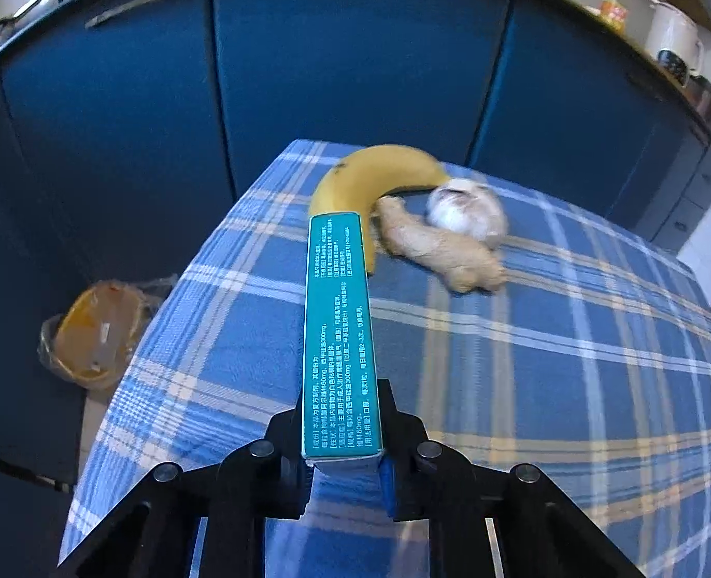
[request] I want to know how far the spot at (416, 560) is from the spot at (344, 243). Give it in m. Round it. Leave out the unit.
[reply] 0.13
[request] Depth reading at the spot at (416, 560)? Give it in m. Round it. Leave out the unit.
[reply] 0.09
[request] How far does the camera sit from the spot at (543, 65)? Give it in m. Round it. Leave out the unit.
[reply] 0.34
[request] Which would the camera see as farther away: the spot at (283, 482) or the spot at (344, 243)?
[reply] spot at (344, 243)
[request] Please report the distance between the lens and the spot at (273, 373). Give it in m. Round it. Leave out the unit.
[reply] 0.14
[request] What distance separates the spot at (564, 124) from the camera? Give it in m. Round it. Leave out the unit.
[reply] 0.42
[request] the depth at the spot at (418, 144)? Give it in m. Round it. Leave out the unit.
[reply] 0.45
